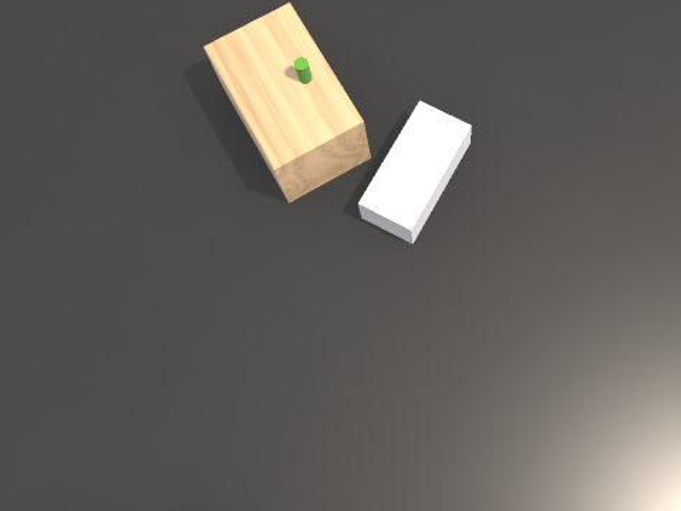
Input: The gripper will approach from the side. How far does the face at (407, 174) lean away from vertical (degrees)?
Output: 90
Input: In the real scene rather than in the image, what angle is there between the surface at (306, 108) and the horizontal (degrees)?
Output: 0
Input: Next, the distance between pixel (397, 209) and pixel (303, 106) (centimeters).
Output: 5.9
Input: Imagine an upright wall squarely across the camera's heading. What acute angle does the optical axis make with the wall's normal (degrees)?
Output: 72
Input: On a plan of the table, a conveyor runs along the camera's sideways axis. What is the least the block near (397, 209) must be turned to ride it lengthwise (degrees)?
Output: 60
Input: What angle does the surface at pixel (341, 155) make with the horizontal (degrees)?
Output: 90
